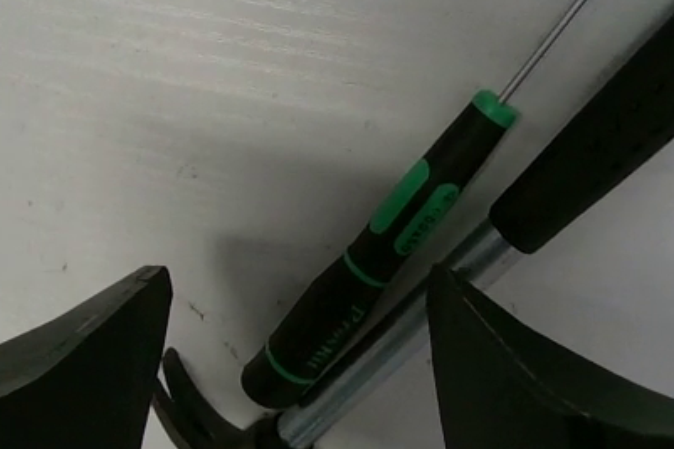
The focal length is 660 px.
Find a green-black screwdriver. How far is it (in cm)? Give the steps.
Position in the image: (379, 259)
Endpoints: (445, 128), (486, 161)
Apparent span = sqrt((486 - 445)**2 + (161 - 128)**2) = 53 px
True span ~ 1.2 cm
Distance = focal length * true span / apparent span = 660 * 1.2 / 53 = 14.9 cm
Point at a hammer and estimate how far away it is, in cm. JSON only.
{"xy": [342, 387], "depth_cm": 17.3}
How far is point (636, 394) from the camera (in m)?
0.08
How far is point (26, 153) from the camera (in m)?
0.17
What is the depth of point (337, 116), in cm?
15.2
